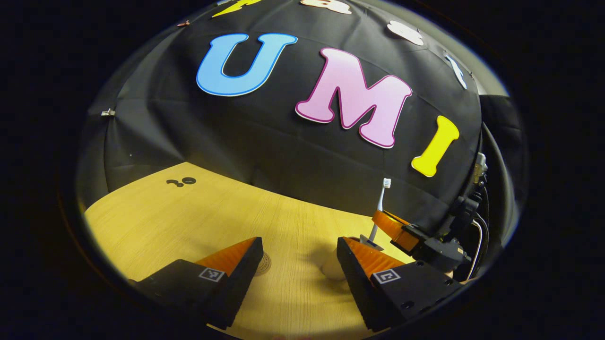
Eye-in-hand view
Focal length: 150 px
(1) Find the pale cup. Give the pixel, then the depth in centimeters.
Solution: I can't find the pale cup in this picture.
